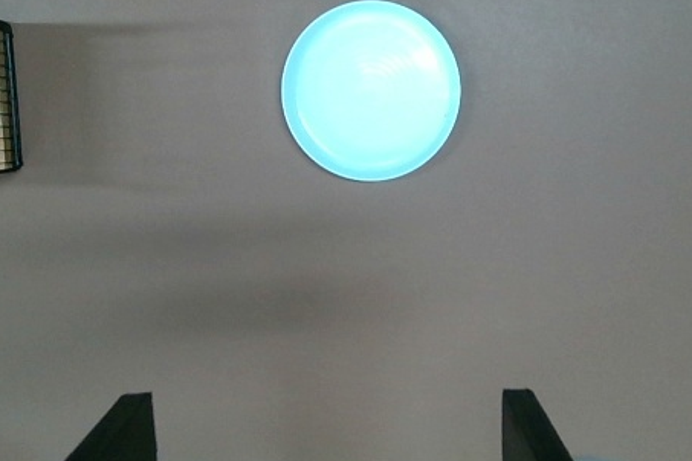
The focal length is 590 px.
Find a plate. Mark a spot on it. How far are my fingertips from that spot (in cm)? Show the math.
Where the fingertips would meet: at (328, 402), depth ≈ 16.4 cm
Plate: at (371, 92), depth ≈ 62.5 cm
Forward = object depth - fingertip depth = 62.5 - 16.4 = 46.1 cm
Right of the fingertips ≈ 1.6 cm
Down from the fingertips ≈ -16.0 cm
Distance = √(forward² + right² + down²) = √(46.1² + 1.6² + (-16.0)²) = 48.8 cm
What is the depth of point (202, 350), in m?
0.670
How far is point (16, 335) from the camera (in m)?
0.672
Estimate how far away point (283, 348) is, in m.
0.667
